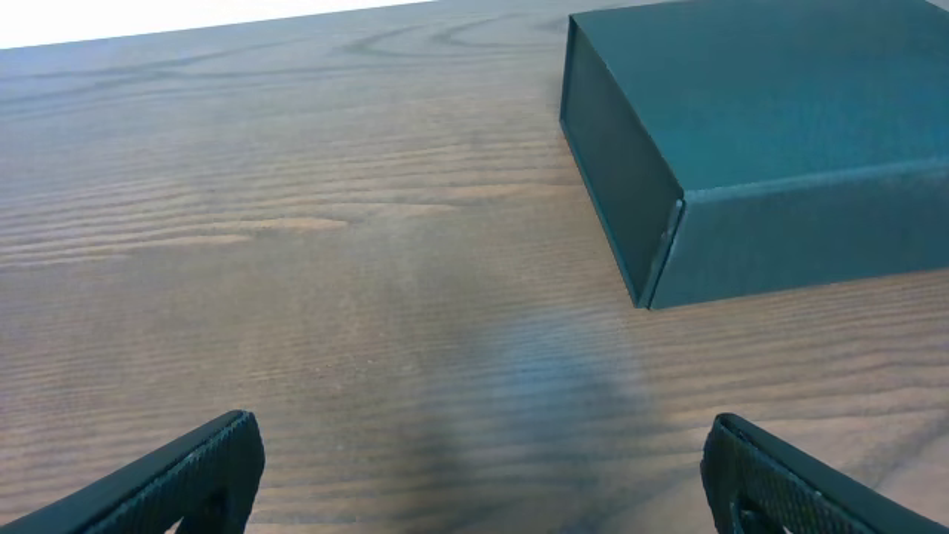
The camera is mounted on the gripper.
**distance gripper fingertips→the matte black rectangular container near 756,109? Give it in cm. Roughly is fine. Return JSON.**
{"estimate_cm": 21}

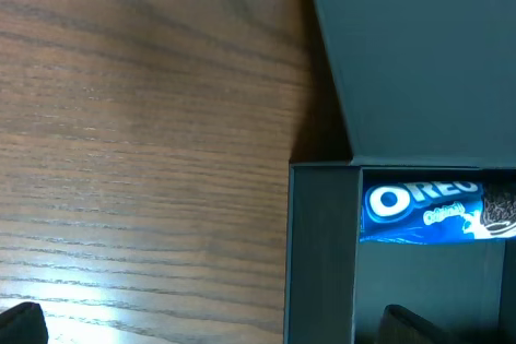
**distance gripper fingertips→the lid? Give it in cm. Roughly is fine. Return JSON.**
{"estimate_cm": 22}

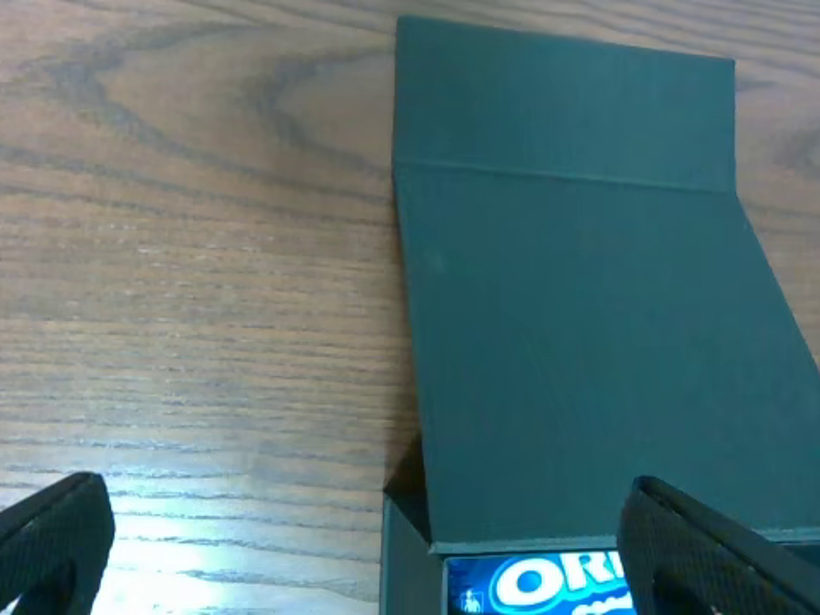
**distance gripper fingertips→the lid? Give it in cm. Roughly is fine. Return JSON.**
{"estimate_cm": 19}

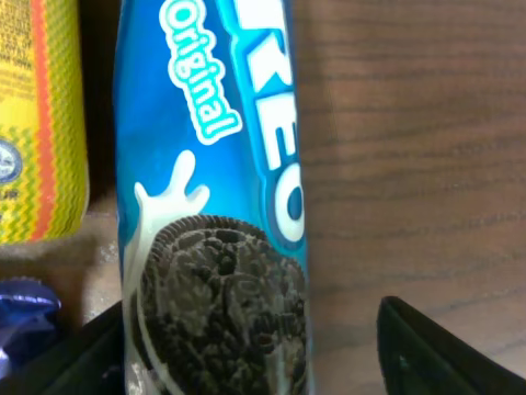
**distance gripper fingertips→the blue wrapper near 212,239? Give it in cm. Roughly is fine. Return JSON.**
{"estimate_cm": 4}

